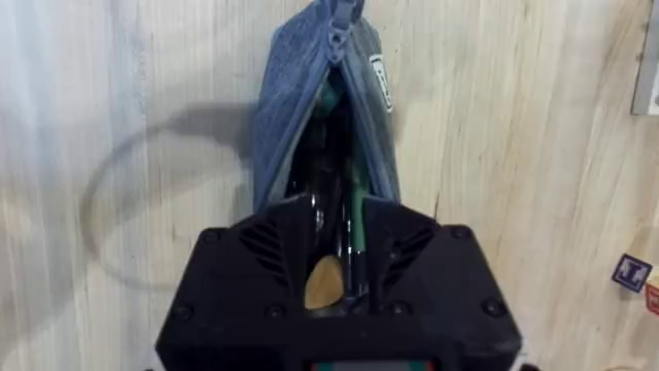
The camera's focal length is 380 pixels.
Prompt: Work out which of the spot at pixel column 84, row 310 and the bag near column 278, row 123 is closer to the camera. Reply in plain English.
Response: Of the spot at pixel column 84, row 310 and the bag near column 278, row 123, the lower depth value goes to the bag near column 278, row 123.

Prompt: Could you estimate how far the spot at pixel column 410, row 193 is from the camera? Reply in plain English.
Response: Measured from the camera, the spot at pixel column 410, row 193 is 31.3 centimetres away.

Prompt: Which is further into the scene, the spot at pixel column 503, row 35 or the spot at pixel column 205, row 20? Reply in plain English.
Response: Measured from the camera, the farther of the spot at pixel column 503, row 35 and the spot at pixel column 205, row 20 is the spot at pixel column 503, row 35.

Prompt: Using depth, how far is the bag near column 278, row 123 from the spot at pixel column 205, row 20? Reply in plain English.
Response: Straight-line distance, the bag near column 278, row 123 to the spot at pixel column 205, row 20: 11.0 centimetres.

